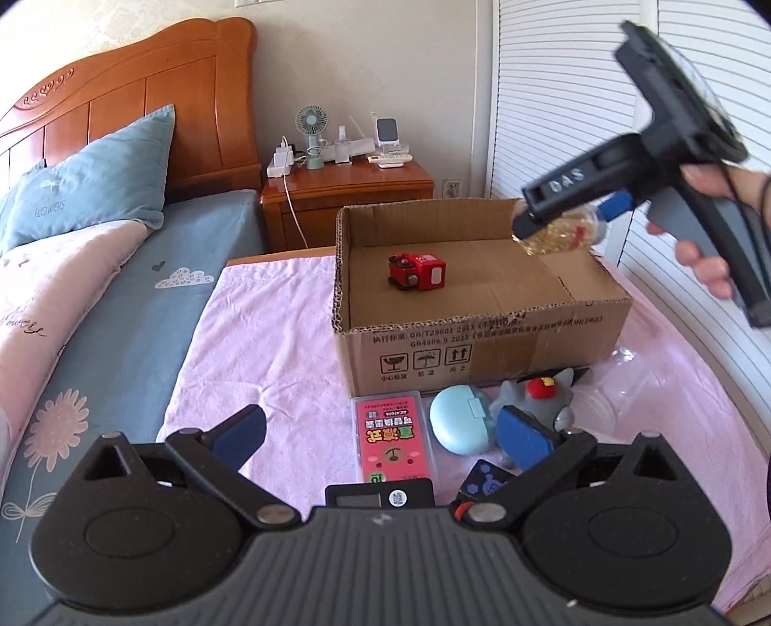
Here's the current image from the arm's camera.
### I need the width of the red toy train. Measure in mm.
36 millimetres

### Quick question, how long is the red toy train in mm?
59 millimetres

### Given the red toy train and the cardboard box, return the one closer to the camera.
The cardboard box

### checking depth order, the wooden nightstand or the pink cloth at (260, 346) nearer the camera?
The pink cloth

